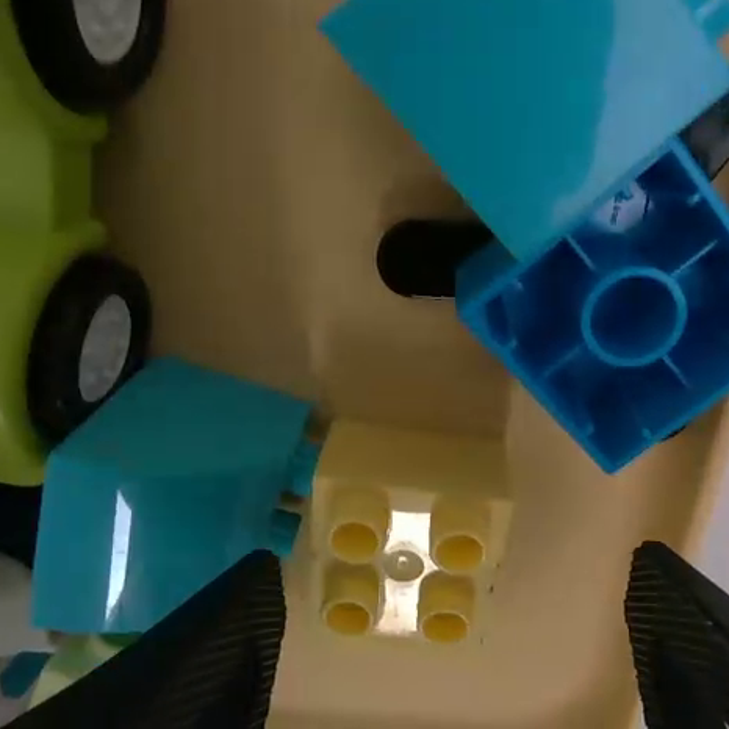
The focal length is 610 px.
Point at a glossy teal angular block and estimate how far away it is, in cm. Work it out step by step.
Pixel: (166, 495)
Edges: (44, 484), (298, 521)
Size in pixels = sqrt((298 - 44)**2 + (521 - 484)**2) = 257 px
Physical size ~ 3.8 cm
Distance from the camera = focal length * physical size / size in pixels = 610 * 3.8 / 257 = 9.0 cm
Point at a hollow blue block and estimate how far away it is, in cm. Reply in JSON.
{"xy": [637, 315], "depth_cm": 8.1}
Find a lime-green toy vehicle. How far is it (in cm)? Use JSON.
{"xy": [10, 244], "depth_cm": 8.0}
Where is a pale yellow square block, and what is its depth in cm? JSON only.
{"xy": [412, 524], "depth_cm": 9.7}
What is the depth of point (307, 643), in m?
0.14
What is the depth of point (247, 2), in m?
0.09
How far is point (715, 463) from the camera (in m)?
0.11
